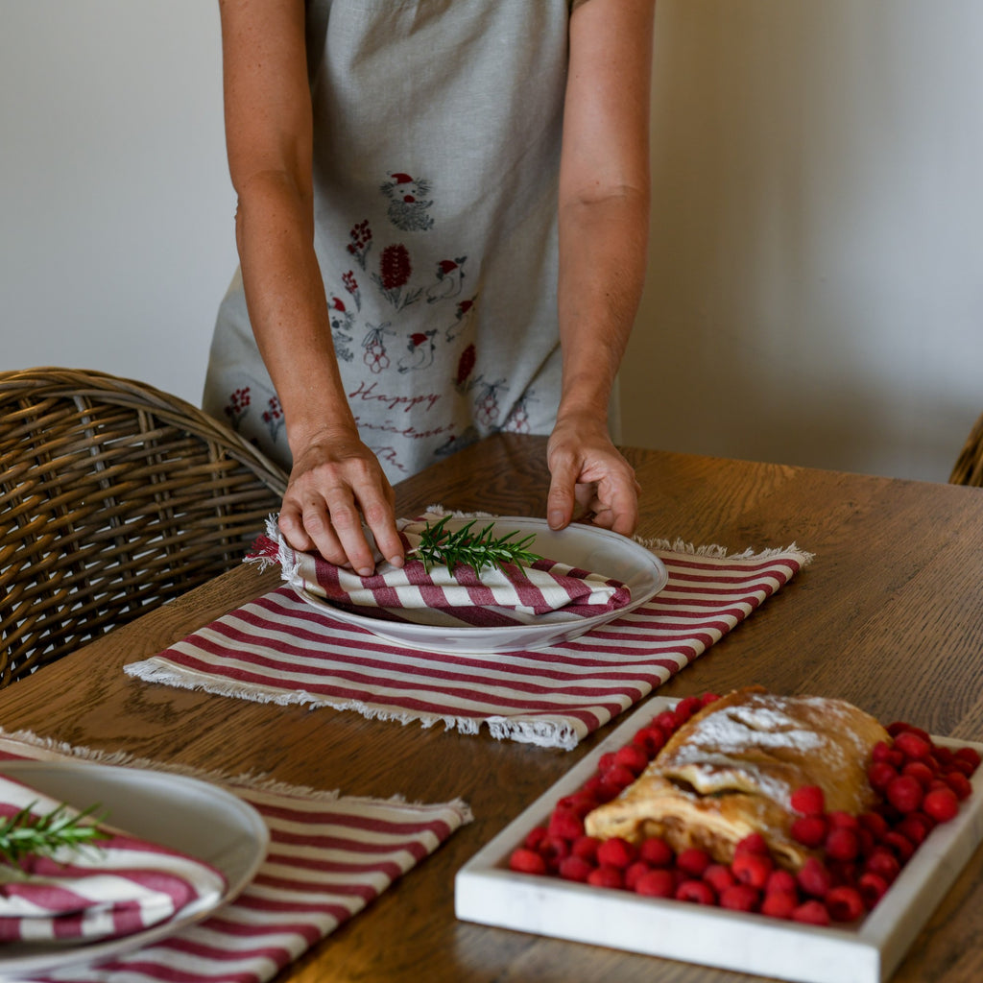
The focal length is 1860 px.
**The rosemary sprig at (472, 547) — how wide is it in reality?**
From the image, the width of the rosemary sprig at (472, 547) is estimated at 3 cm.

**Width of the pastry strudel greater than 20 cm? Answer yes or no.**
No.

**Looking at this photo, what's the depth of the rosemary sprig at (472, 547)?**
The rosemary sprig at (472, 547) has a depth from the camera of 131 cm.

